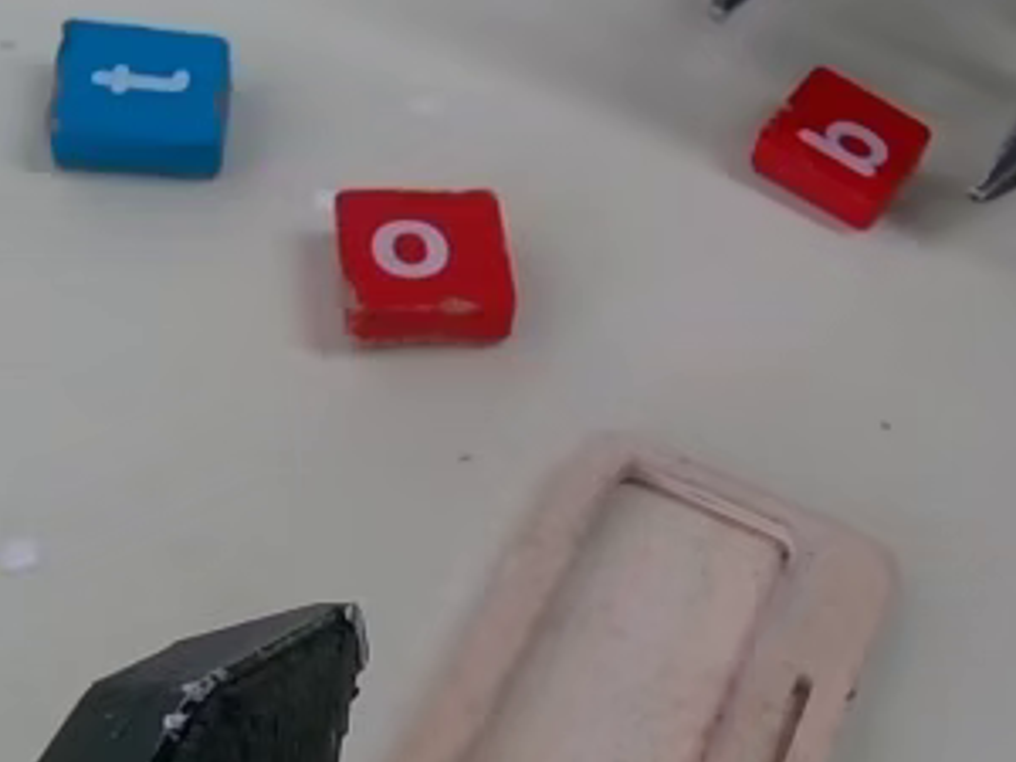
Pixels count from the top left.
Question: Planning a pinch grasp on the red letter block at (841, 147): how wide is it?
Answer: 2.9 cm

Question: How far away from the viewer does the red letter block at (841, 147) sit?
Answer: 27.6 cm

